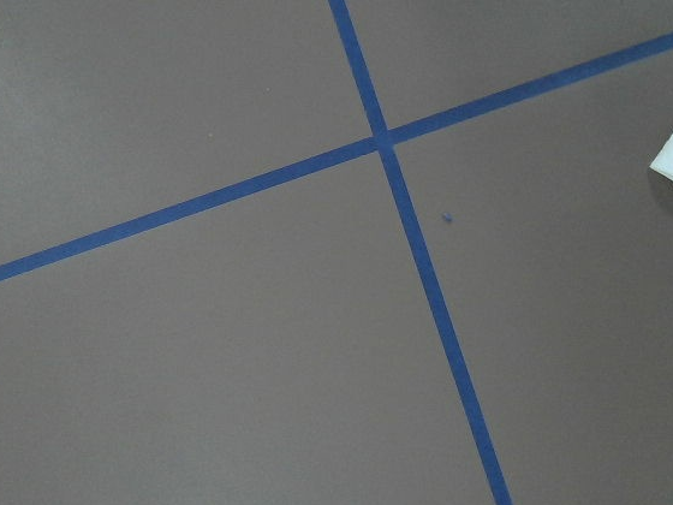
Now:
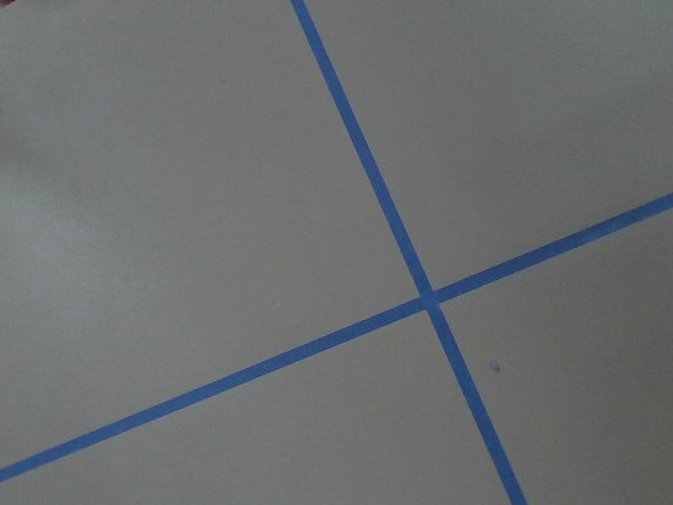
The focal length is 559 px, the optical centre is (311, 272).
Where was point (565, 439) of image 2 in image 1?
[511, 296]
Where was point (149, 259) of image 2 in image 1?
[61, 73]
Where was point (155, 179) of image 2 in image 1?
out of view
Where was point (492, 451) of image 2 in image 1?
[433, 306]
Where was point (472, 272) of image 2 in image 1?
[433, 111]
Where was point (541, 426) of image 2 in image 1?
[488, 282]
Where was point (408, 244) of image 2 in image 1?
[364, 75]
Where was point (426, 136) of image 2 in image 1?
out of view
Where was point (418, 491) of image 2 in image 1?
[352, 344]
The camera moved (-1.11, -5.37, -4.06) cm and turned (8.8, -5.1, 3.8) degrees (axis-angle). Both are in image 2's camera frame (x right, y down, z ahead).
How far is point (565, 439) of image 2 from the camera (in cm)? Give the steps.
Same point in image 1: (511, 296)
Lens distortion: small
Corrected for the turn = (511, 296) rotated by (-8.8, 5.1, -3.8) degrees = (577, 370)
Shift in y = 370 - 439 = -69 px
Pixels from centre = 370 - 272 = 98 px
Depth = (focal length × move down - pixels from centre × move ahead) / shift = (559 × (-5.37) - 98 × (-4.06)) / (-69) = (-3001.83 - (-397.88)) / (-69) = -2603.95 / (-69) = 37.7 cm
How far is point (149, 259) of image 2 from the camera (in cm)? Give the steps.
Same point in image 1: (61, 73)
Lens distortion: small
Corrected for the turn = (61, 73) rotated by (-8.8, 5.1, -3.8) degrees = (118, 184)
Shift in y = 184 - 259 = -75 px
Pixels from centre = 184 - 272 = -88 px
Depth = (focal length × move down - pixels from centre × move ahead) / shift = (559 × (-5.37) - (-88) × (-4.06)) / (-75) = (-3001.83 - 357.28) / (-75) = -3359.11 / (-75) = 44.8 cm
